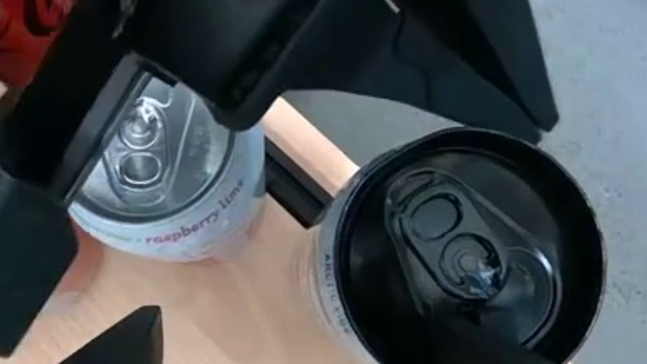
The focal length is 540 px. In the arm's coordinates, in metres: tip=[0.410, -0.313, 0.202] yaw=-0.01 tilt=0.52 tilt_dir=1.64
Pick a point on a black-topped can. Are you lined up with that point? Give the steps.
Black-topped can: at (459, 236)
Spot straight below the gripper: (295, 331)
Offset right in the picture ≈ 0.032 m
Offset up in the picture ≈ 0.020 m
Picture right, in the arm's axes = (cos(yaw), sin(yaw)) = (cos(-0.01), sin(-0.01)) = (1.000, -0.010)
Picture up, in the arm's axes = (-sin(yaw), cos(yaw)) = (0.010, 1.000)
Move = offset right × picture right + offset up × picture up = 0.032 × (1.000, -0.010) + 0.020 × (0.010, 1.000) = (0.032, 0.020) m
Goal = tip + move = (0.410, -0.313) + (0.032, 0.020) = (0.442, -0.293) m
Distance to move = √(0.032² + 0.020²) = 0.038 m
Lined up (within 0.02 m)? 0.038 ≥ 0.02, so no
